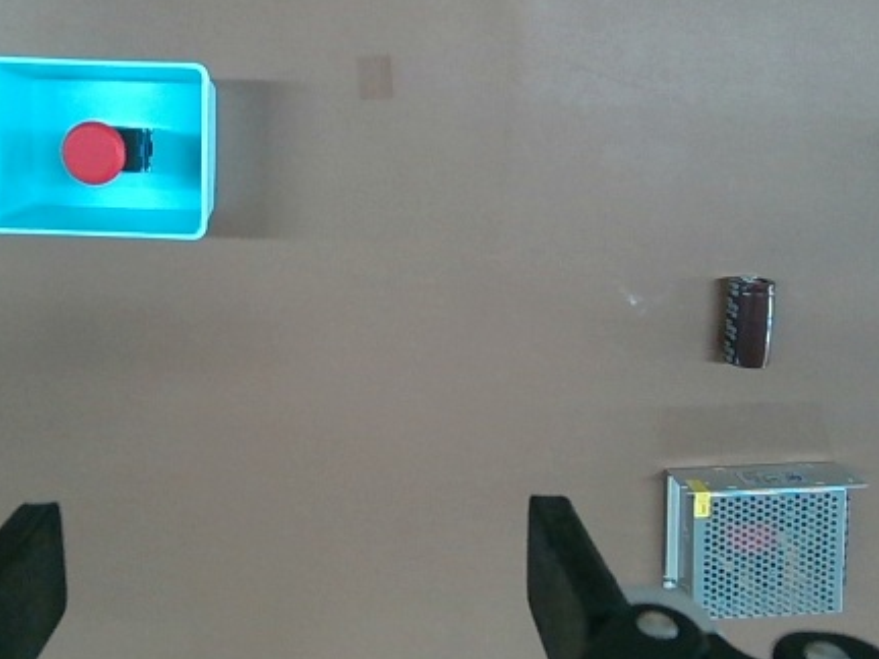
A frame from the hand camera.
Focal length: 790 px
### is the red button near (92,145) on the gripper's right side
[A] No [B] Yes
A

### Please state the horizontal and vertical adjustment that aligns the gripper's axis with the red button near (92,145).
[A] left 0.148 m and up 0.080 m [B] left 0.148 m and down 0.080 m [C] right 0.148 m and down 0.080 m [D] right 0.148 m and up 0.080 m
A

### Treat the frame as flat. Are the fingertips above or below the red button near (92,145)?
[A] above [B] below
B

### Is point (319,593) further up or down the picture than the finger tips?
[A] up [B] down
B

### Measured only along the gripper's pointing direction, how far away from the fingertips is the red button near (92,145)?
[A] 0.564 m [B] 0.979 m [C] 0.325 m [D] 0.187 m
C

